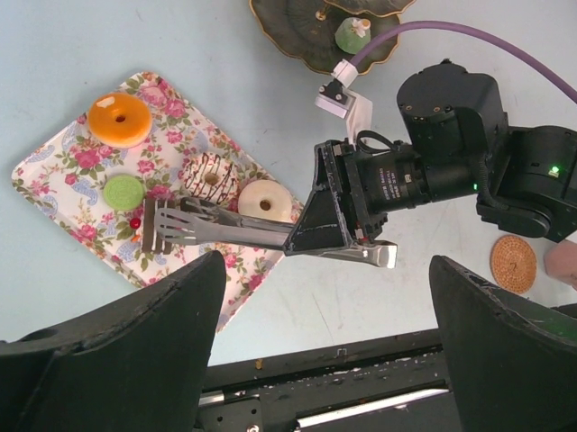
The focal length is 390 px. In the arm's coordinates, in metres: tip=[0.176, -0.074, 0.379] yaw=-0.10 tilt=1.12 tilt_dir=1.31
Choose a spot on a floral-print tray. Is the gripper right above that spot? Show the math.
Floral-print tray: pixel (60, 177)
Going straight down, the gripper lands at: (232, 287)
Gap right in the image ~ -0.205 m
Gap up in the image ~ 0.125 m
Image right, in the arm's axes = (cos(yaw), sin(yaw)) = (cos(-0.10), sin(-0.10)) = (0.995, -0.100)
Image up, in the arm's axes = (-sin(yaw), cos(yaw)) = (0.100, 0.995)
Move = gap right * image right + gap up * image up = -0.205 * (0.995, -0.100) + 0.125 * (0.100, 0.995) = (-0.191, 0.145) m
New position = tip + move = (0.176, -0.074) + (-0.191, 0.145) = (-0.015, 0.071) m
Length of the move = sqrt((-0.191)**2 + 0.145**2) = 0.240 m
Lined up (within 0.02 m)? 0.240 >= 0.02, so no
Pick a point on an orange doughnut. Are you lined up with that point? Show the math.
Orange doughnut: pixel (118, 112)
Going straight down, the gripper lands at: (232, 287)
Gap right in the image ~ -0.146 m
Gap up in the image ~ 0.202 m
Image right, in the arm's axes = (cos(yaw), sin(yaw)) = (cos(-0.10), sin(-0.10)) = (0.995, -0.100)
Image up, in the arm's axes = (-sin(yaw), cos(yaw)) = (0.100, 0.995)
Move = gap right * image right + gap up * image up = -0.146 * (0.995, -0.100) + 0.202 * (0.100, 0.995) = (-0.125, 0.216) m
New position = tip + move = (0.176, -0.074) + (-0.125, 0.216) = (0.051, 0.142) m
Length of the move = sqrt((-0.125)**2 + 0.216**2) = 0.250 m
Lined up (within 0.02 m)? 0.250 >= 0.02, so no
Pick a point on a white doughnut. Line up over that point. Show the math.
White doughnut: pixel (264, 202)
Going straight down, the gripper lands at: (232, 287)
Gap right in the image ~ 0.034 m
Gap up in the image ~ 0.111 m
Image right, in the arm's axes = (cos(yaw), sin(yaw)) = (cos(-0.10), sin(-0.10)) = (0.995, -0.100)
Image up, in the arm's axes = (-sin(yaw), cos(yaw)) = (0.100, 0.995)
Move = gap right * image right + gap up * image up = 0.034 * (0.995, -0.100) + 0.111 * (0.100, 0.995) = (0.045, 0.107) m
New position = tip + move = (0.176, -0.074) + (0.045, 0.107) = (0.221, 0.033) m
Length of the move = sqrt(0.045**2 + 0.107**2) = 0.116 m
Lined up already (within 0.02 m)? 0.116 >= 0.02, so no
